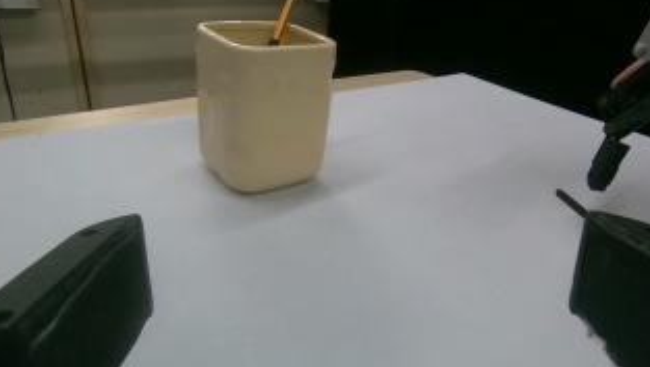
the spot at pixel (503, 235) observed depth (meters) ... 0.323
the spot at pixel (237, 326) observed depth (meters) ... 0.221
sensor-to-spot at pixel (233, 139) distance (meters) ... 0.310
camera depth of the spot at pixel (179, 94) (meters) ... 1.603
the spot at pixel (464, 173) z distance from camera (meters) ... 0.408
depth reading for the spot at pixel (378, 142) (meters) ... 0.446
